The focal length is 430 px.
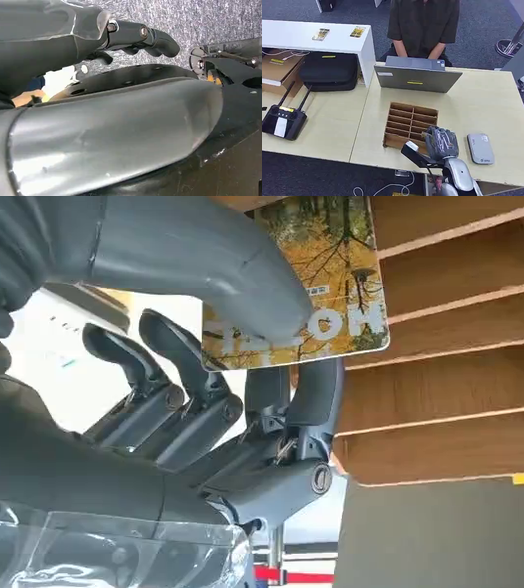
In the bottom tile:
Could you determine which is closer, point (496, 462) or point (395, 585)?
point (496, 462)

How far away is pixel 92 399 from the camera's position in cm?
49.1

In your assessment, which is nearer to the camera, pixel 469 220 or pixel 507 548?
pixel 469 220

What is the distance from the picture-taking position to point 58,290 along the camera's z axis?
287 mm

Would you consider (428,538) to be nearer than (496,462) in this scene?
No

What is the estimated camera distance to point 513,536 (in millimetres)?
285

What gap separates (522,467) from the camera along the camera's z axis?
0.583 feet

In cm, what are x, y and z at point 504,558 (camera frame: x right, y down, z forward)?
(16.9, 11.6, 28.1)

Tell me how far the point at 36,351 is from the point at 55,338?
0.091 feet

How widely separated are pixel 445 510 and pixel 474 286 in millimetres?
229

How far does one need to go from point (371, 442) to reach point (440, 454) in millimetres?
35

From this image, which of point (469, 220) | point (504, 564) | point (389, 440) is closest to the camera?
point (469, 220)

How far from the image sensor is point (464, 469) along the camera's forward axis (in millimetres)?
191

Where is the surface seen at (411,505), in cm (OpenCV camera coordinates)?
(12.2, 9.3, 33.6)

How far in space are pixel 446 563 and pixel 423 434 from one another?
14.8 cm

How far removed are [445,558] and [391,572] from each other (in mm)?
42

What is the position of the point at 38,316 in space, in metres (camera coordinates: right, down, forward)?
(-0.149, -0.052, 0.296)

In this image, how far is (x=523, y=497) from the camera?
294 millimetres

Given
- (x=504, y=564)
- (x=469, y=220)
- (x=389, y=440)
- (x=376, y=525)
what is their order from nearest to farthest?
(x=469, y=220) → (x=389, y=440) → (x=504, y=564) → (x=376, y=525)

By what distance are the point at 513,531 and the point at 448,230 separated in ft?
0.818

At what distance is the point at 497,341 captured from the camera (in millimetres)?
153

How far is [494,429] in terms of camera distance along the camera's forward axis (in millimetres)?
191

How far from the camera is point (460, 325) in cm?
16.3
